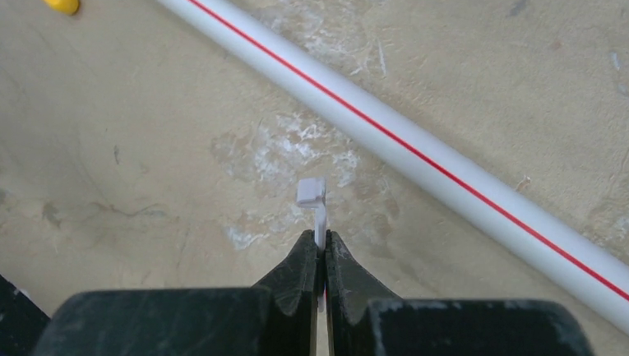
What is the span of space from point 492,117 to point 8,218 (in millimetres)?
364

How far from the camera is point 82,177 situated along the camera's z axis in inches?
10.62

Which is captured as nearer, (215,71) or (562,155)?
(562,155)

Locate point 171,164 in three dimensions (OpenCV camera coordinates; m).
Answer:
(-0.097, -0.010, 0.245)

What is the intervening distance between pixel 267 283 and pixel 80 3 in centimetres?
29.1

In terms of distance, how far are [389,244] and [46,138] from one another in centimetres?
27.1

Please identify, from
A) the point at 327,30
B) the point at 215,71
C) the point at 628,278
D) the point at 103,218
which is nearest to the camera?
the point at 628,278

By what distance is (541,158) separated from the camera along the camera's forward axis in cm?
17.7

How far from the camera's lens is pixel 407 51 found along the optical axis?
19.7 cm

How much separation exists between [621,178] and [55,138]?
36.6cm

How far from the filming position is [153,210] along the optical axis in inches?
9.85

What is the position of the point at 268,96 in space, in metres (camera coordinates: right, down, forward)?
(-0.028, -0.051, 0.223)

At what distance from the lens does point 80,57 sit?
10.61 inches

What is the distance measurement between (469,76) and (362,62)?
0.059 m

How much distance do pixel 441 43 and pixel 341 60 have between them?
0.185 ft

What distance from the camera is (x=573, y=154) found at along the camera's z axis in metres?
0.172

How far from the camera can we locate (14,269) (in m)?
0.293

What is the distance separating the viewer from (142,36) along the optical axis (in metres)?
0.252

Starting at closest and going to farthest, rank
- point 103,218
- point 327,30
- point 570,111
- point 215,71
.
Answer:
point 570,111, point 327,30, point 215,71, point 103,218

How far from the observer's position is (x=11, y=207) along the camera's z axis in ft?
0.961

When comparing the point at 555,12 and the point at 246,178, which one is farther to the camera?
the point at 246,178

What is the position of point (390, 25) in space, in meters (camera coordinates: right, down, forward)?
(0.043, -0.087, 0.200)

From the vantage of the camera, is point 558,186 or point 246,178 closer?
point 558,186
